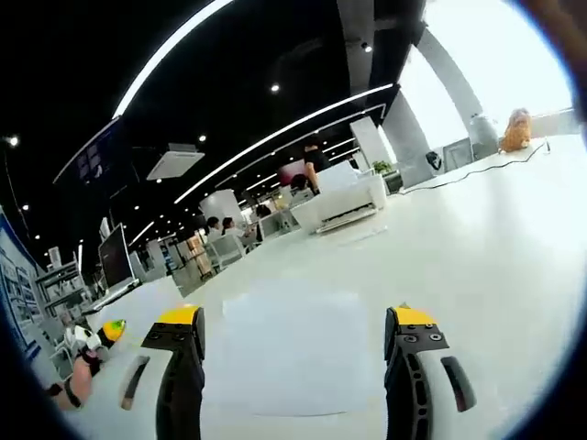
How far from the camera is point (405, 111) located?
3.548 metres

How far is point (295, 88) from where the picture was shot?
2.847 metres

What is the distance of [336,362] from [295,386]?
1.87 inches

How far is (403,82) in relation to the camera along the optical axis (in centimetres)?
282.6

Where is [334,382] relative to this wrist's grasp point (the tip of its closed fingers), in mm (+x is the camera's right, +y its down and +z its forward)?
(25, 90, 0)

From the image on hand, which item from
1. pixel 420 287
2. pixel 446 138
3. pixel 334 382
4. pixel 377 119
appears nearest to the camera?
pixel 334 382

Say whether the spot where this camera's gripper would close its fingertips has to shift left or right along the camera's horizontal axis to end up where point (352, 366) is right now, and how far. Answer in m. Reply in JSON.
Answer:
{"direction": "right", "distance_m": 0.044}

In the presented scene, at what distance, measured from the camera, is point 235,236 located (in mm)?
3086

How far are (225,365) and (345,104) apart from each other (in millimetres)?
5173

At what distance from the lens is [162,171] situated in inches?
113.42

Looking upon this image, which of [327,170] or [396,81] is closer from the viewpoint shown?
[327,170]

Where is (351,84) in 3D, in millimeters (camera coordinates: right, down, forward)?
(1164, -2791, 3050)

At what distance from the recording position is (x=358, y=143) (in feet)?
17.201

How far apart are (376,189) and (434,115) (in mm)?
3360

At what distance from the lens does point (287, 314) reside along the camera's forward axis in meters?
0.291

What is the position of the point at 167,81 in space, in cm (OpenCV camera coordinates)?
(-154.4, -172.7, 148.0)

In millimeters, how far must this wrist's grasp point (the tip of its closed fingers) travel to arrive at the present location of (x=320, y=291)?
215

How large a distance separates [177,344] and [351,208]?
2.721 ft

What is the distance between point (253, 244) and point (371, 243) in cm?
291.9

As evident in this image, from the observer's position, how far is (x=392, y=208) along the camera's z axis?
2.242 ft

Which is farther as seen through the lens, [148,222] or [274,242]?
[148,222]

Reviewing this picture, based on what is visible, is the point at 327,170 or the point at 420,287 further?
the point at 327,170

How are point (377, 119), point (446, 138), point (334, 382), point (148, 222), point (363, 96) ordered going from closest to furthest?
1. point (334, 382)
2. point (446, 138)
3. point (363, 96)
4. point (148, 222)
5. point (377, 119)

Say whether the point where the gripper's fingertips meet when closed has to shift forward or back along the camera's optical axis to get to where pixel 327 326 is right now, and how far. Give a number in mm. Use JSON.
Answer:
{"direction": "forward", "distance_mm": 93}

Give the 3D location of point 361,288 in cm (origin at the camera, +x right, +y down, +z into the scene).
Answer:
(10.5, 10.2, 27.6)

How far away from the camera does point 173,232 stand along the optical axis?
476.0 centimetres

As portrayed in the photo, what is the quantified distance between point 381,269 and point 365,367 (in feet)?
0.651
